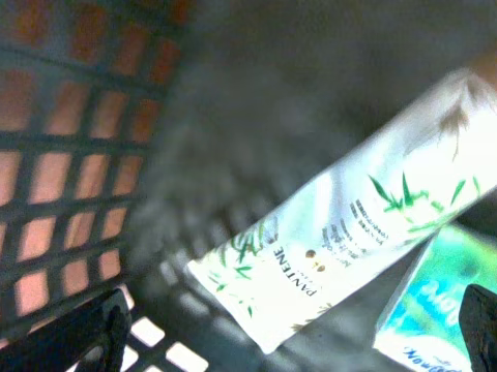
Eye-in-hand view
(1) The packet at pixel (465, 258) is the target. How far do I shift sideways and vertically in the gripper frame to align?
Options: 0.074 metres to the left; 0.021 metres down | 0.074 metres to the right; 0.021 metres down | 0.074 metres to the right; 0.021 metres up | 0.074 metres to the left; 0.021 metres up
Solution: 0.074 metres to the right; 0.021 metres down
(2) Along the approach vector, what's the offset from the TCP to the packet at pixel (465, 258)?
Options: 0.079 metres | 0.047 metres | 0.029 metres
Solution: 0.047 metres
